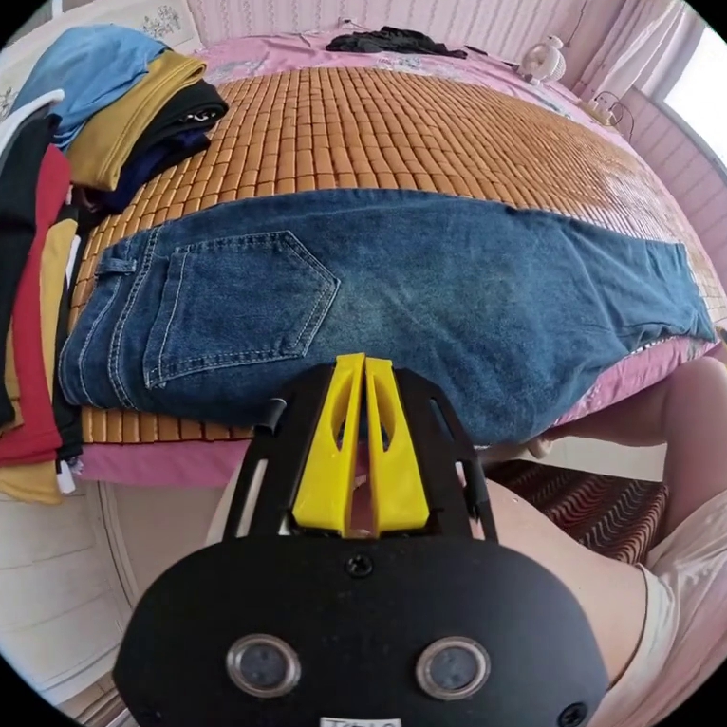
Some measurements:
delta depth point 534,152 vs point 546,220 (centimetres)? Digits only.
12.6
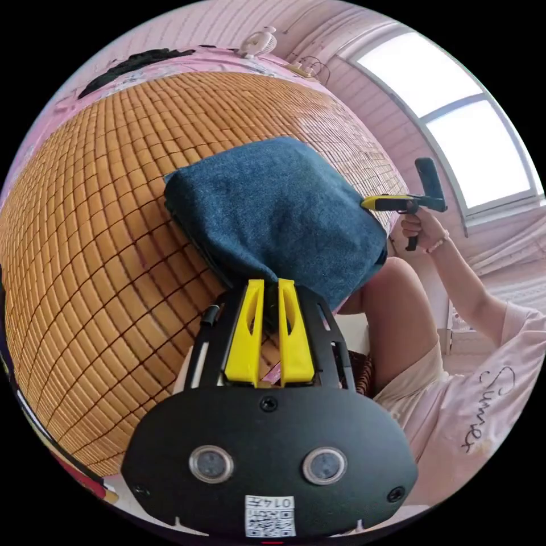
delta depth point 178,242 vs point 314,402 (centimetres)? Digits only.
14.6
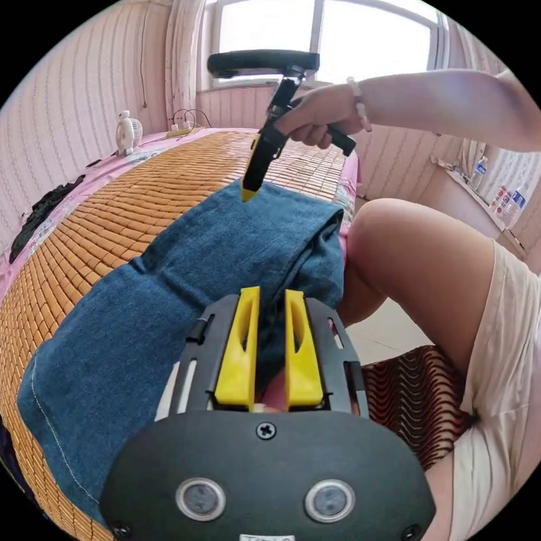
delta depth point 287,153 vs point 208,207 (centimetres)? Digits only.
38.4
